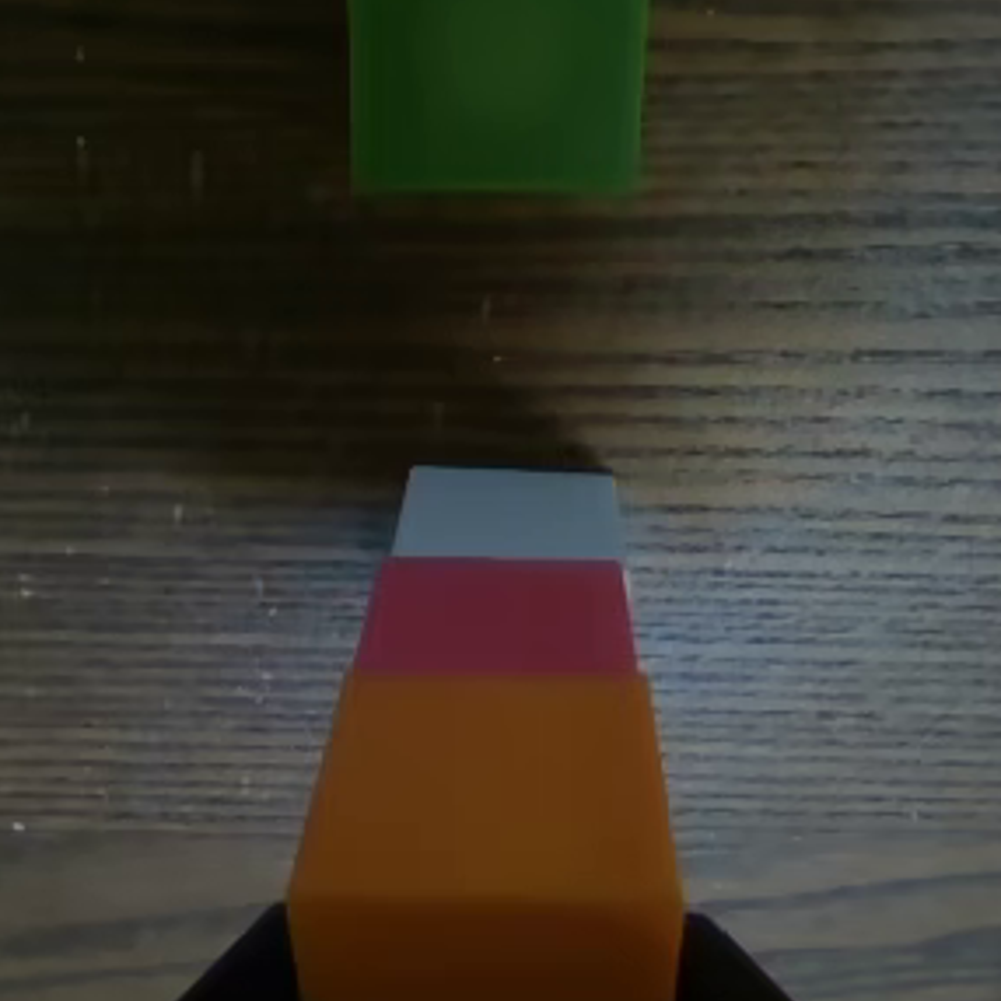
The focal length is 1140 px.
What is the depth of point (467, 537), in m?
0.125
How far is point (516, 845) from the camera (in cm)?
8.1
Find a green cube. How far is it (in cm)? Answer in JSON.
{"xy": [495, 8], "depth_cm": 9.7}
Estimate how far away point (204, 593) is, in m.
0.152
